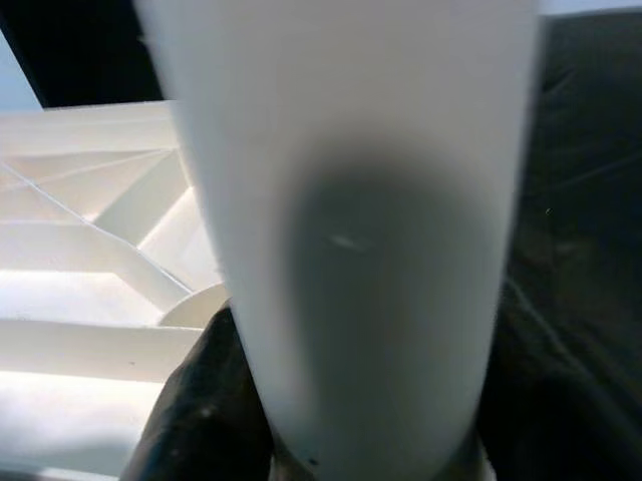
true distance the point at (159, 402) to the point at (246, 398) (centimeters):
1.3
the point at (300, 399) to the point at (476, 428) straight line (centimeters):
3.0
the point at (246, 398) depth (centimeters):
5.9
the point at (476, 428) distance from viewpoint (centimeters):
6.4
